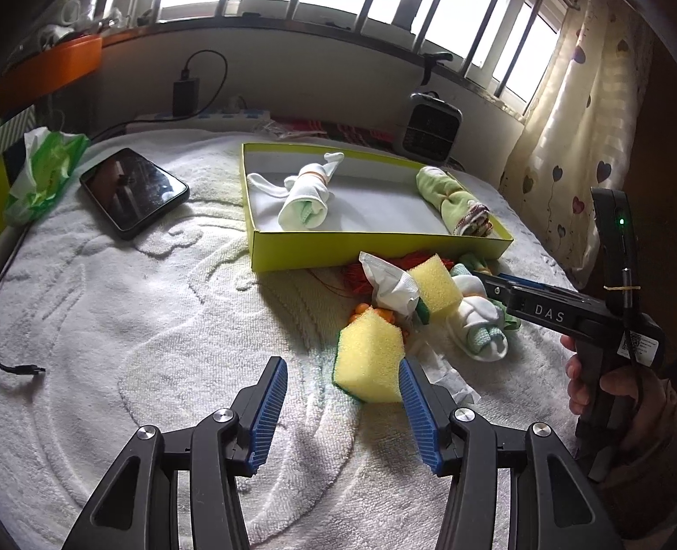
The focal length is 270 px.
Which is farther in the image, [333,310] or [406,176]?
[406,176]

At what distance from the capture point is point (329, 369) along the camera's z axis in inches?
5.93

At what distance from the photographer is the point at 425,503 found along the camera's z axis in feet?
0.335

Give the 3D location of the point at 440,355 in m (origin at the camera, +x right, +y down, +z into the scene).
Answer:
(0.070, 0.054, 0.171)

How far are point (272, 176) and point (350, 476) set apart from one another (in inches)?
10.58

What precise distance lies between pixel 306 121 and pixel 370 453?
55.5 centimetres

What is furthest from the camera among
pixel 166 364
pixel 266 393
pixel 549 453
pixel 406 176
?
pixel 406 176

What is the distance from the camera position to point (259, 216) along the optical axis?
0.215 meters

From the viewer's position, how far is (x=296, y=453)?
111 millimetres

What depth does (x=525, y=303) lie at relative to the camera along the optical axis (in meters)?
0.143

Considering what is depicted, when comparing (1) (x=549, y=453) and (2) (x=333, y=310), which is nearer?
(1) (x=549, y=453)

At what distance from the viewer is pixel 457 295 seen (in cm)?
16.3

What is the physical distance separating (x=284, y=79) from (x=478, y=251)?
477 millimetres

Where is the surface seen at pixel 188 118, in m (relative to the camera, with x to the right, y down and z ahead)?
(-0.236, -0.252, 0.333)

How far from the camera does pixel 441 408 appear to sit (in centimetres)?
7.7

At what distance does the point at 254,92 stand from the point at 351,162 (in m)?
0.325

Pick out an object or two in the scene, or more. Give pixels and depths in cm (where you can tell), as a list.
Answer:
- white sock roll [477,323]: 16.7 cm
- curtain [576,138]
- green tissue pack [42,173]
- rolled green towel [457,200]: 27.1 cm
- phone [133,191]: 19.1 cm
- yellow-green box [378,249]

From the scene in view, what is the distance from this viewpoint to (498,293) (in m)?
0.183
